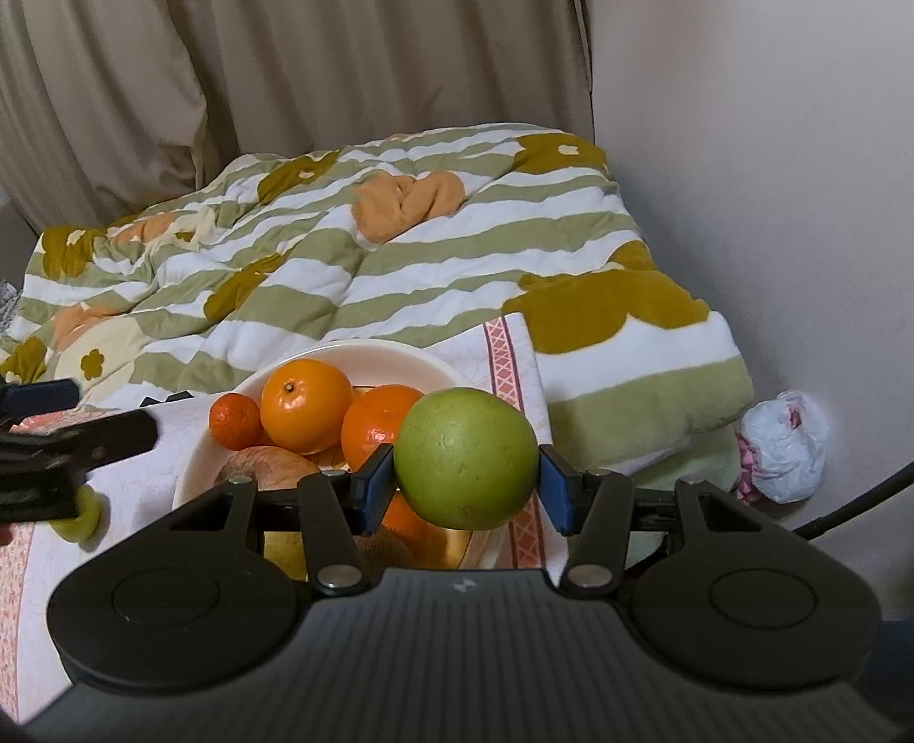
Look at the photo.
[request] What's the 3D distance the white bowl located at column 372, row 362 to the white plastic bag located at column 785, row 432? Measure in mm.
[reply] 555 mm
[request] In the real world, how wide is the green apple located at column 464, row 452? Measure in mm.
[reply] 43 mm
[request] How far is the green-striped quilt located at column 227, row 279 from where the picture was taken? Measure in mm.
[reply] 711 mm
